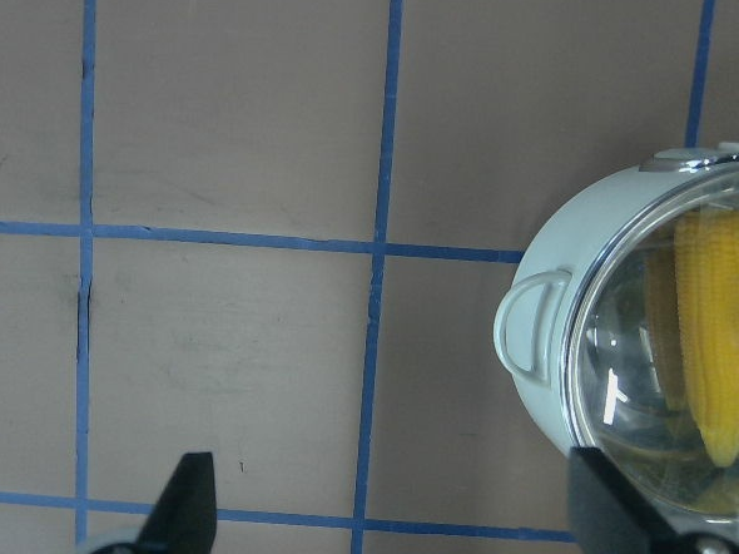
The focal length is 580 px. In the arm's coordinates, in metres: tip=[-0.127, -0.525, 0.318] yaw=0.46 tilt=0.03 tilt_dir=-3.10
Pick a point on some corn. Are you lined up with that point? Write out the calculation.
Corn: pixel (659, 260)
Where the gripper would land: (365, 288)
Gap right in the picture ~ 0.213 m
Gap up in the picture ~ 0.026 m
Picture right, in the arm's axes = (cos(yaw), sin(yaw)) = (cos(0.46), sin(0.46)) = (0.896, 0.444)
Picture up, in the arm's axes = (-sin(yaw), cos(yaw)) = (-0.444, 0.896)
Move = gap right * picture right + gap up * picture up = 0.213 * (0.896, 0.444) + 0.026 * (-0.444, 0.896) = (0.179, 0.118) m
Goal = tip + move = (-0.127, -0.525) + (0.179, 0.118) = (0.052, -0.407) m
Length of the move = sqrt(0.179**2 + 0.118**2) = 0.214 m
Lined up (within 0.02 m)? 0.214 >= 0.02, so no
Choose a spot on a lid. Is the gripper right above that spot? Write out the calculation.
Lid: pixel (651, 372)
Where the gripper would land: (365, 288)
Gap right in the picture ~ 0.213 m
Gap up in the picture ~ -0.060 m
Picture right, in the arm's axes = (cos(yaw), sin(yaw)) = (cos(0.46), sin(0.46)) = (0.896, 0.444)
Picture up, in the arm's axes = (-sin(yaw), cos(yaw)) = (-0.444, 0.896)
Move = gap right * picture right + gap up * picture up = 0.213 * (0.896, 0.444) + (-0.060) * (-0.444, 0.896) = (0.217, 0.041) m
Goal = tip + move = (-0.127, -0.525) + (0.217, 0.041) = (0.090, -0.484) m
Length of the move = sqrt(0.217**2 + 0.041**2) = 0.221 m
Lined up (within 0.02 m)? 0.221 >= 0.02, so no
